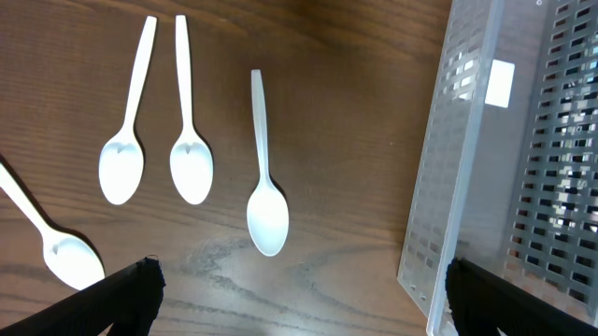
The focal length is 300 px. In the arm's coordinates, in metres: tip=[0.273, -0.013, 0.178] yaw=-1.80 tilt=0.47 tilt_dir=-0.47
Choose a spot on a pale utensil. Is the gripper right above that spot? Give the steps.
Pale utensil: pixel (121, 157)
Going straight down, the gripper lands at: (276, 204)
Offset right in the picture ≈ -0.137 m
Offset up in the picture ≈ 0.042 m
Picture right, in the arm's axes = (cos(yaw), sin(yaw)) = (cos(-1.80), sin(-1.80)) = (-0.227, -0.974)
Picture up, in the arm's axes = (-sin(yaw), cos(yaw)) = (0.974, -0.227)
Move = offset right × picture right + offset up × picture up = -0.137 × (-0.227, -0.974) + 0.042 × (0.974, -0.227) = (0.072, 0.124) m
Goal = tip + move = (0.273, -0.013) + (0.072, 0.124) = (0.345, 0.111) m
Length of the move = √(0.072² + 0.124²) = 0.143 m
Lined up (within 0.02 m)? 0.143 ≥ 0.02, so no
